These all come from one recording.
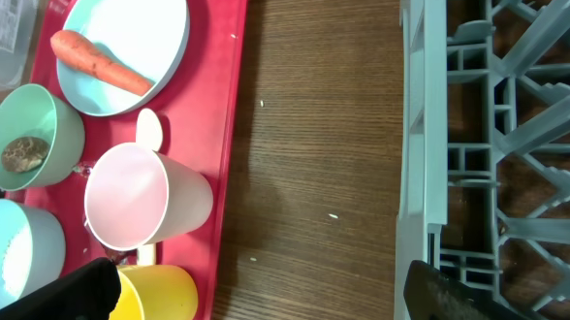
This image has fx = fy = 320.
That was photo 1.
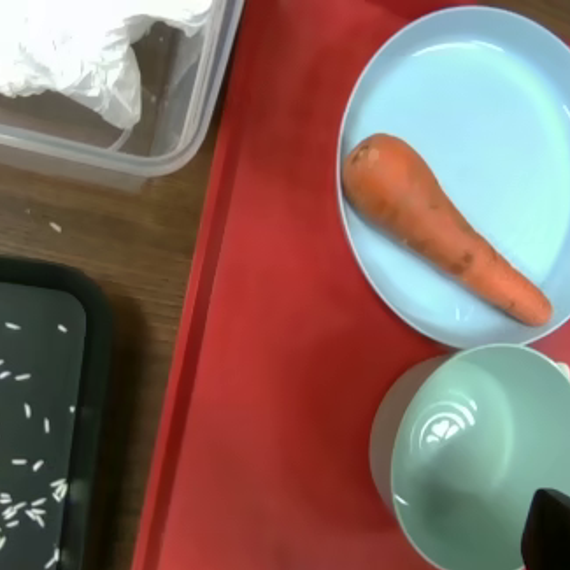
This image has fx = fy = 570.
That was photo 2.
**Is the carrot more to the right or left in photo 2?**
right

